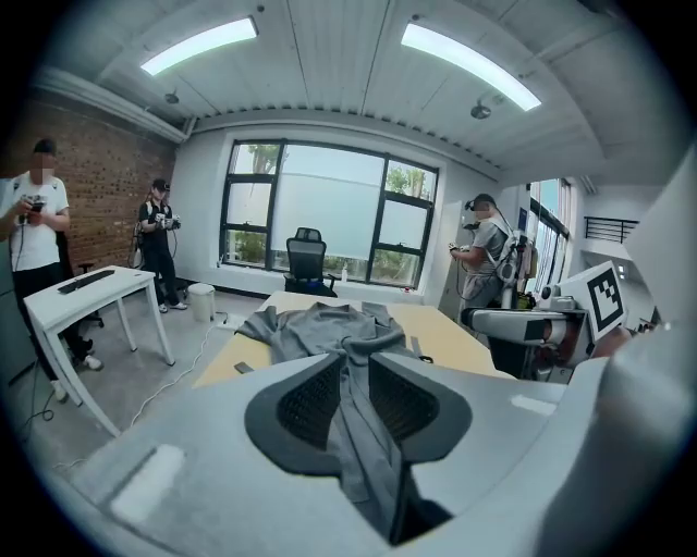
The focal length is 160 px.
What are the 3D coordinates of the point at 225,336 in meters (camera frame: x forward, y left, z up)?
(1.352, 1.251, -0.628)

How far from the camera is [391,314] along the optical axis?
0.81 meters

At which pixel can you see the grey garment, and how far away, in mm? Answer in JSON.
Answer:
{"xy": [328, 325], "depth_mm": 587}

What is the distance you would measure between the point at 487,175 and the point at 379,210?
81.39 inches

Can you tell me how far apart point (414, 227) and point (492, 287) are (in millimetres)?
1685

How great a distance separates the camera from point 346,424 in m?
0.26

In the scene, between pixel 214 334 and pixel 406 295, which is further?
pixel 406 295

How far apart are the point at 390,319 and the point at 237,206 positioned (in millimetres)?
2901

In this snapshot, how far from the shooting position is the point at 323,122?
5.695ft

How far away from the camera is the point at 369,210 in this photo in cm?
247.6

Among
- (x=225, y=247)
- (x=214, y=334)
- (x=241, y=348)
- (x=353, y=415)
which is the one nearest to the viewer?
(x=353, y=415)

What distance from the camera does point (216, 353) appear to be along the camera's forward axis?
1.13 metres

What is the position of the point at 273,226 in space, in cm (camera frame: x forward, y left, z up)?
(241.7, 122.7, 75.6)

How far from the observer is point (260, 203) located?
7.583 ft

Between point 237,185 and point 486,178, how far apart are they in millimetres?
4243

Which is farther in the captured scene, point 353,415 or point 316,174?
point 316,174

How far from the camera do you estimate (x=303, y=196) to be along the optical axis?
2.37 meters

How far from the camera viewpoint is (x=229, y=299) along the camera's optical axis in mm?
2071
